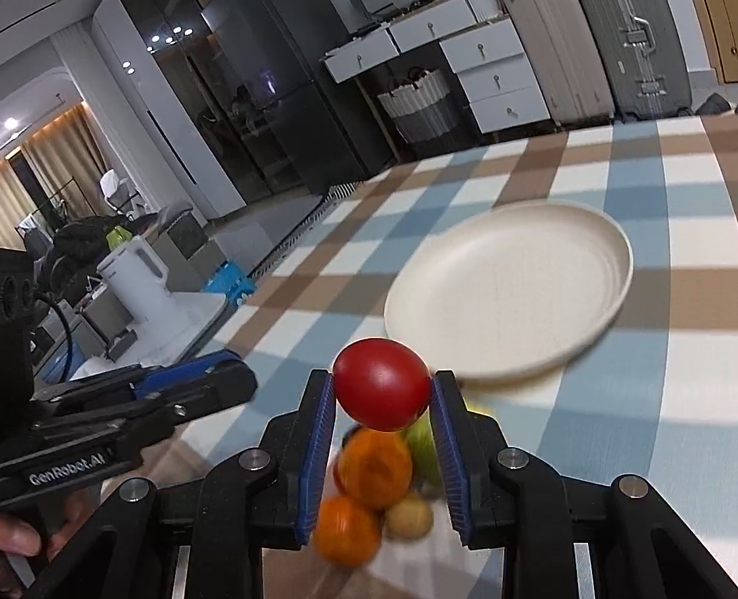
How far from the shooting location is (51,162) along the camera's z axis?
3.44 metres

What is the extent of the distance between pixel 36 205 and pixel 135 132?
1.81 meters

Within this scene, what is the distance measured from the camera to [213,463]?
0.32 meters

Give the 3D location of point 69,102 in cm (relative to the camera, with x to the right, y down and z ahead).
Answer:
(-349.3, -221.7, 330.5)

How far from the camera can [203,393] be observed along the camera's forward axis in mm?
170

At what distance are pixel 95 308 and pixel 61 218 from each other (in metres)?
3.72

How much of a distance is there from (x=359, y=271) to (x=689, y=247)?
0.34 meters

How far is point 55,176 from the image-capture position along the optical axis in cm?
350.7

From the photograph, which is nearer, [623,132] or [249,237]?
[623,132]

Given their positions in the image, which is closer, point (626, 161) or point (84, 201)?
point (626, 161)

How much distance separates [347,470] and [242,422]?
0.637ft

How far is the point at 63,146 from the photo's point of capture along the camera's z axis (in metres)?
3.50

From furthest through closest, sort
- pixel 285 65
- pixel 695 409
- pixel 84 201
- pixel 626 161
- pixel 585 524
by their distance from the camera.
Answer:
pixel 84 201
pixel 285 65
pixel 626 161
pixel 695 409
pixel 585 524

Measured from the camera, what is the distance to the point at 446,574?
169 millimetres

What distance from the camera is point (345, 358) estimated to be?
0.12 meters

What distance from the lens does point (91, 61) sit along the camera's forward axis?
98.92 inches

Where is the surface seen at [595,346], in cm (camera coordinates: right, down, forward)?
(14.5, 3.1, 23.1)
